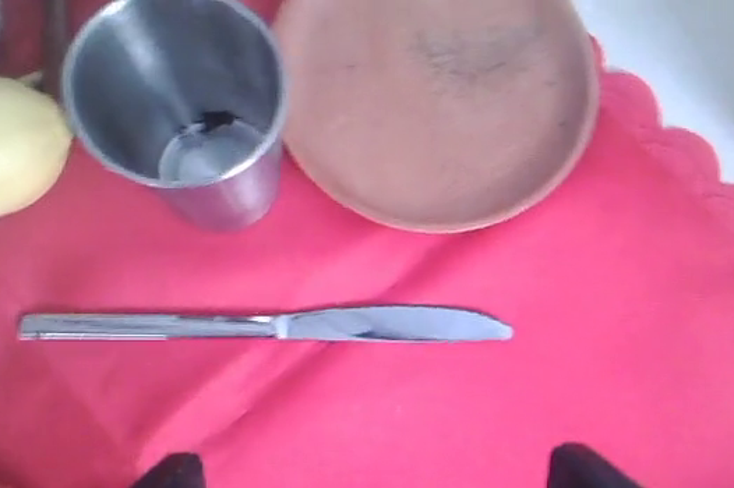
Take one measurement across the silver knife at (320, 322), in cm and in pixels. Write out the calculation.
Real size ≈ 21.3 cm
Edge pixels: (18, 322), (504, 322)
Size in the image = 504 - 18 = 486 px
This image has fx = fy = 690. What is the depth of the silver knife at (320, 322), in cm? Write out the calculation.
Distance = focal length * real size / size in the image = 690 * 21.3 / 486 = 30.2 cm
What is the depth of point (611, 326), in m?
0.310
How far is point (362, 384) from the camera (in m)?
0.302
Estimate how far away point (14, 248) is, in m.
0.312
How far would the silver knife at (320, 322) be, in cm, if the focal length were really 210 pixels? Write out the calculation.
Distance = focal length * real size / size in the image = 210 * 21.3 / 486 = 9.2 cm
